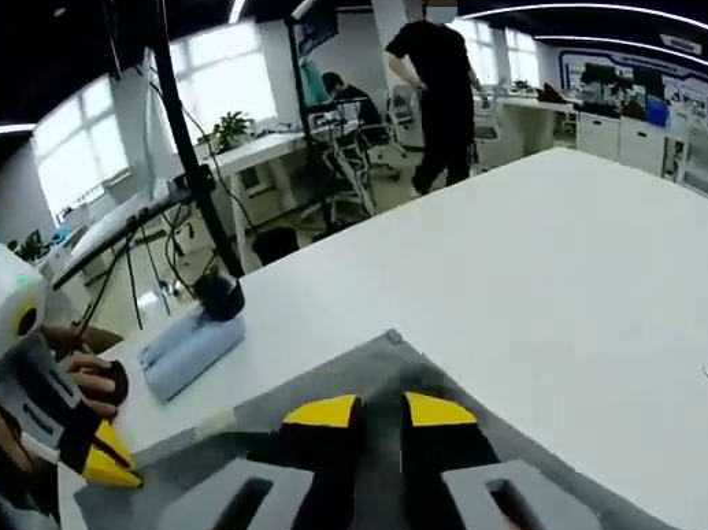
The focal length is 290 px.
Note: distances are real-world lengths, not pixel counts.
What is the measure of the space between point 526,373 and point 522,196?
0.328 m

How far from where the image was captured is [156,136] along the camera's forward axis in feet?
10.266

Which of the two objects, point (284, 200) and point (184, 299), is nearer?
point (184, 299)

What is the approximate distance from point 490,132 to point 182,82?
13.290 ft

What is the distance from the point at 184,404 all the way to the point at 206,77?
14.771 ft

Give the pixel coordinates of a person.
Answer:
(443,77)

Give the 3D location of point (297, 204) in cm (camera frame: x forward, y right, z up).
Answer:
(279.9, -55.9, 59.7)

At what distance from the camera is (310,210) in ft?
8.284

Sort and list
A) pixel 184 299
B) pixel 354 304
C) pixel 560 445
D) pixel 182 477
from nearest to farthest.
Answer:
pixel 560 445
pixel 182 477
pixel 354 304
pixel 184 299

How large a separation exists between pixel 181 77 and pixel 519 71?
6182 millimetres

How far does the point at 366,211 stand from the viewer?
219.0 centimetres

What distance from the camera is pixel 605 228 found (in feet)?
0.907

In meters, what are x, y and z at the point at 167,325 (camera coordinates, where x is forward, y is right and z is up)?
(0.301, -0.232, -0.074)

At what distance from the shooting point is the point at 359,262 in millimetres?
329

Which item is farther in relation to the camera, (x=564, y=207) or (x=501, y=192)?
(x=501, y=192)

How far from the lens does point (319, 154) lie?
1874 mm

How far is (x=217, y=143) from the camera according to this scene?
2469 mm

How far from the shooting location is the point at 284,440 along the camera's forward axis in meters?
0.069
